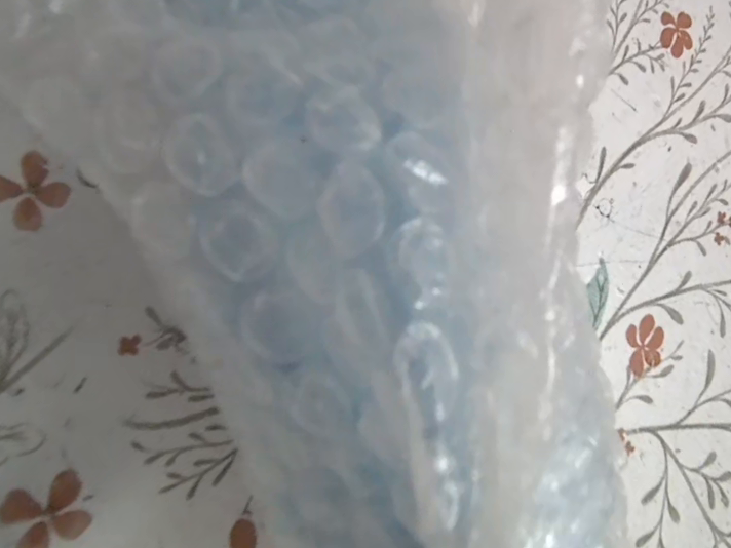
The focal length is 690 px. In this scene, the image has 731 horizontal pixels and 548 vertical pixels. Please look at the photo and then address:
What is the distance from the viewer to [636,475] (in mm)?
182

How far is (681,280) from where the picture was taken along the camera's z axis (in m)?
0.19

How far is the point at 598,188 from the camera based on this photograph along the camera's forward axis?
0.18 m

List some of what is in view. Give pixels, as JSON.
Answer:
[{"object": "light blue vase", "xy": [297, 170]}]

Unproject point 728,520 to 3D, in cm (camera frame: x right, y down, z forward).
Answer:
(11.0, 7.0, 19.7)

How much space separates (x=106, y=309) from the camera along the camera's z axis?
0.444 ft

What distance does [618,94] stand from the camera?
7.19 inches

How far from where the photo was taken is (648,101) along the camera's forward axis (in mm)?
186

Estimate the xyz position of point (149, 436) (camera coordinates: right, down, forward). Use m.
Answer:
(-0.038, 0.027, 0.138)

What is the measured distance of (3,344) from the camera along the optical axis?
5.15 inches

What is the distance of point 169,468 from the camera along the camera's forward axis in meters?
0.14

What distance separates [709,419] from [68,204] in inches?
6.85

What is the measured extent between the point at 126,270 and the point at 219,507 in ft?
0.15
